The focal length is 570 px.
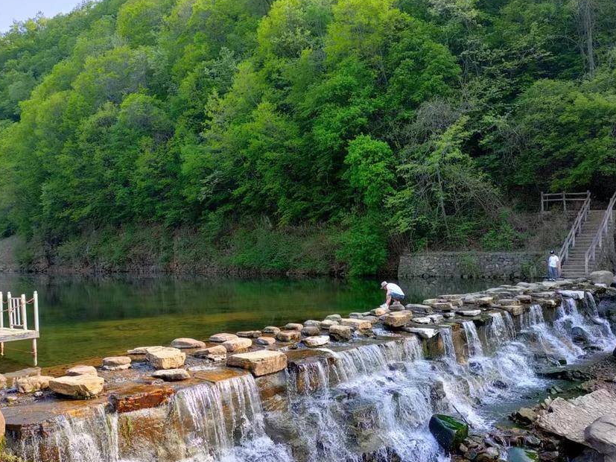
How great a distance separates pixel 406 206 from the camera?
91.0ft

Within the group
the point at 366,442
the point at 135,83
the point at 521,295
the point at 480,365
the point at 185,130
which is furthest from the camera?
the point at 135,83

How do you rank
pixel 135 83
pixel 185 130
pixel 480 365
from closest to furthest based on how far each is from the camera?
pixel 480 365 < pixel 185 130 < pixel 135 83

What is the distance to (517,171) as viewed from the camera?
2837 centimetres

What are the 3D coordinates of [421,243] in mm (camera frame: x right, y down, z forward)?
(5664, 625, 28310)

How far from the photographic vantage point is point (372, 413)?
8486 millimetres

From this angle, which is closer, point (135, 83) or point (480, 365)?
point (480, 365)

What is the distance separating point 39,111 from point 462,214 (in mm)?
45700

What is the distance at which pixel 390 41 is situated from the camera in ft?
102

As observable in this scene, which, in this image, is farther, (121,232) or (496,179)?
(121,232)

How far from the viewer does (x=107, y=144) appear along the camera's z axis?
48.0m

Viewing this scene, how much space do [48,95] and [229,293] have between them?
50.9 m

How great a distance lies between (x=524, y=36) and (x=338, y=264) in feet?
49.5

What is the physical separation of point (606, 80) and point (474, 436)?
74.3ft

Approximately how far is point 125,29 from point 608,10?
49737 millimetres

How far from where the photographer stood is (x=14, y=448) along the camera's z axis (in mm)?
5929

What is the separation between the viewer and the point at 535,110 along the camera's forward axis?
26.8m

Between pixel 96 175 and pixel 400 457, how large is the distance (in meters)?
44.8

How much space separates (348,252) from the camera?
95.9 feet

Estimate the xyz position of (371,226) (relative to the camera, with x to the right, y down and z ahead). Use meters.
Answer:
(3.24, -0.20, 29.15)

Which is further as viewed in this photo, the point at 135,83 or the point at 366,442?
the point at 135,83

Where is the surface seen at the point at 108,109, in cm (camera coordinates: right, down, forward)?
(-1685, -1019, 4804)

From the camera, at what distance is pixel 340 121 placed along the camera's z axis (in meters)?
29.7
